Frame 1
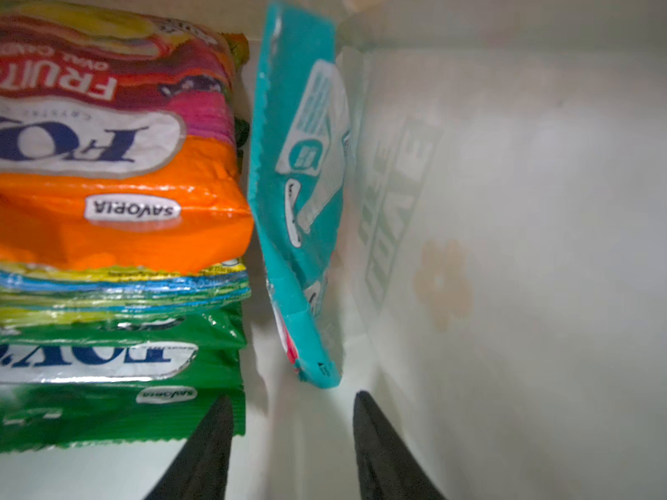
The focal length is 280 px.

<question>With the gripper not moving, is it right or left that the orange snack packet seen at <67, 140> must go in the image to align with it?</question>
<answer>right</answer>
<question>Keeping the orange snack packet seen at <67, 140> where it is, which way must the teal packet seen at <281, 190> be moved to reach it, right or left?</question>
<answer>left</answer>
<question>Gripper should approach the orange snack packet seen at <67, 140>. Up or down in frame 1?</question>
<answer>up</answer>
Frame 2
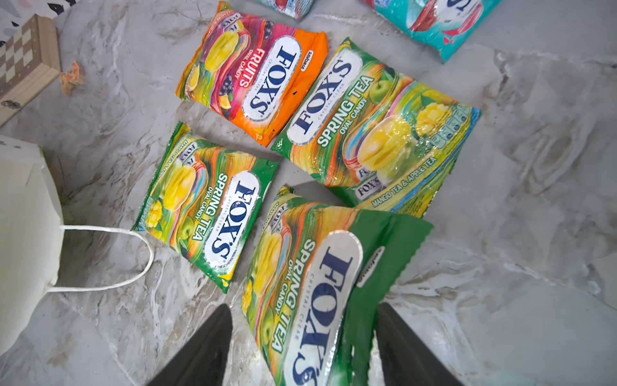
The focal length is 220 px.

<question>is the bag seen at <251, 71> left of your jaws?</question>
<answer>yes</answer>
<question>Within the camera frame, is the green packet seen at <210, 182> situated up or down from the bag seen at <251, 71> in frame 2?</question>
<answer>down</answer>
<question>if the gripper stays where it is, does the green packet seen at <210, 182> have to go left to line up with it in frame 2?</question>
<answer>no</answer>
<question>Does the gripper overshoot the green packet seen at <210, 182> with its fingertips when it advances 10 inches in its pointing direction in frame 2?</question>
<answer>yes</answer>
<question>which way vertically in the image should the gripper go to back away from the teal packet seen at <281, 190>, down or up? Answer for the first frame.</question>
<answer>down</answer>
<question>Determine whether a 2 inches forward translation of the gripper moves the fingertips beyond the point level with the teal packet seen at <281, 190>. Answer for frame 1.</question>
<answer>yes</answer>
